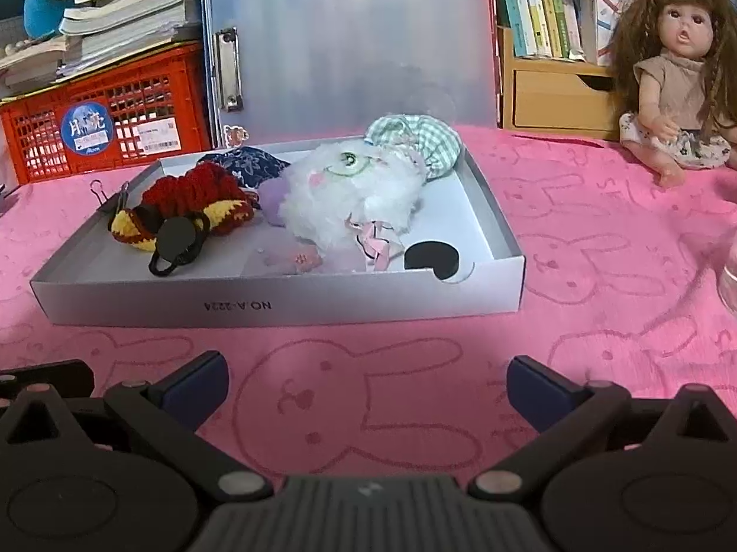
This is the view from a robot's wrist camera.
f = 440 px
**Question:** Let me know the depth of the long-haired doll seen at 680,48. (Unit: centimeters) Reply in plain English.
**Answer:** The depth of the long-haired doll seen at 680,48 is 35.0 cm.

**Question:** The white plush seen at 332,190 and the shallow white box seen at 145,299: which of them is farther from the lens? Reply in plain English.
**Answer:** Comparing how far the white plush seen at 332,190 and the shallow white box seen at 145,299 are from the camera, the farther is the white plush.

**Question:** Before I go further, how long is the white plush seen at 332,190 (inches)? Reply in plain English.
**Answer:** The physical length of the white plush seen at 332,190 comes to roughly 3.9 in.

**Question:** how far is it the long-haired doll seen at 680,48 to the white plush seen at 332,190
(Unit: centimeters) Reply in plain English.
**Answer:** The distance of the long-haired doll seen at 680,48 from the white plush seen at 332,190 is about 40.5 cm.

